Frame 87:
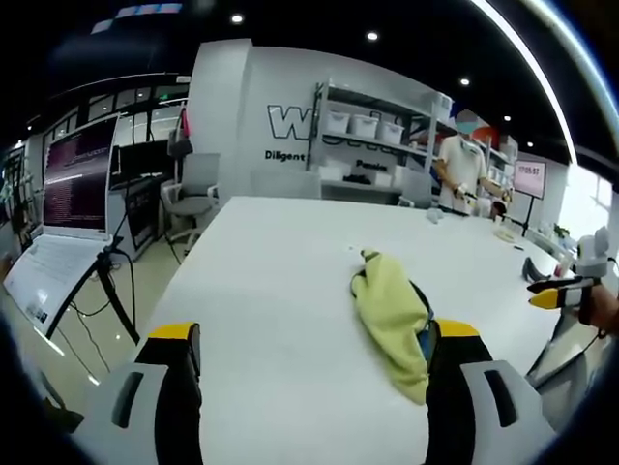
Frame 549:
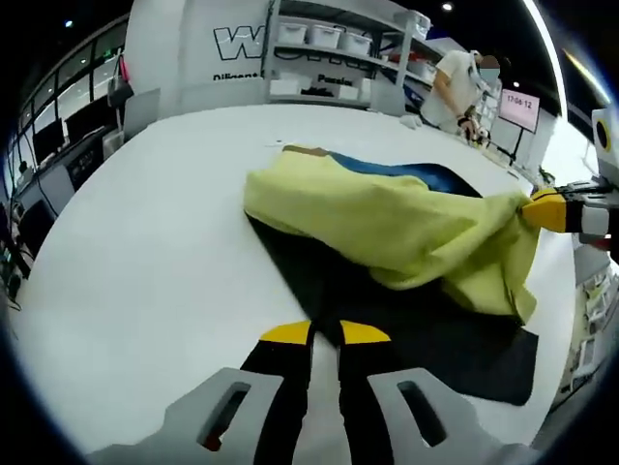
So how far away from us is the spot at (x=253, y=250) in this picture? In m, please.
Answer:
0.16
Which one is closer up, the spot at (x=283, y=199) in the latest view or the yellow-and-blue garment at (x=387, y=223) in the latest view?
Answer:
yellow-and-blue garment at (x=387, y=223) in the latest view
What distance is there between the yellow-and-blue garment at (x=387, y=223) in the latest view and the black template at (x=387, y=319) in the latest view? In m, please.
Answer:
0.07
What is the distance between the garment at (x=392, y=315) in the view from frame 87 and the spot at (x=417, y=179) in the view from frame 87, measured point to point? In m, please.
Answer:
2.32
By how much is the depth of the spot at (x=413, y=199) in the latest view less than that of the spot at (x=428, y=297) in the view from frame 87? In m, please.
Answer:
0.32
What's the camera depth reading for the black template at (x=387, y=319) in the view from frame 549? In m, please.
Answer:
0.13
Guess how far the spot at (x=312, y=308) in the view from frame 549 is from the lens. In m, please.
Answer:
0.13
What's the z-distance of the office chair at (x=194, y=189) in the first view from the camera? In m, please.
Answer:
1.94
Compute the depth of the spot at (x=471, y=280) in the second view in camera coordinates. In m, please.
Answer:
0.12
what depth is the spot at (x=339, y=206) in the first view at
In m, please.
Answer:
1.09
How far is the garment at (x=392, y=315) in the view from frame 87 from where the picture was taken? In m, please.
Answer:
0.31
